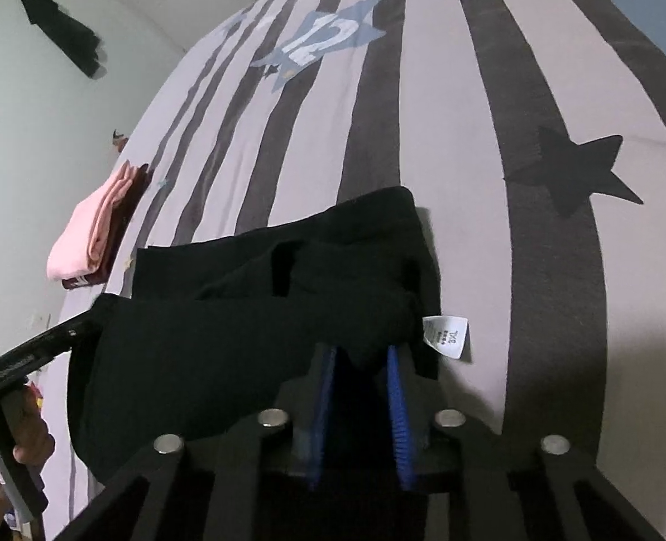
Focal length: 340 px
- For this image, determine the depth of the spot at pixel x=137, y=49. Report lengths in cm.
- 169.0 cm
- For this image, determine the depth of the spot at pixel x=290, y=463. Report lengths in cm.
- 6.7 cm
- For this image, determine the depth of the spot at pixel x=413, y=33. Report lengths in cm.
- 24.9 cm
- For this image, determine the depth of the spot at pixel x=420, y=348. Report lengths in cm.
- 13.6 cm
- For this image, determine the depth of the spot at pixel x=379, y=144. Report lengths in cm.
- 21.2 cm
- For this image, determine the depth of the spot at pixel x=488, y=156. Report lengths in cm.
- 16.4 cm
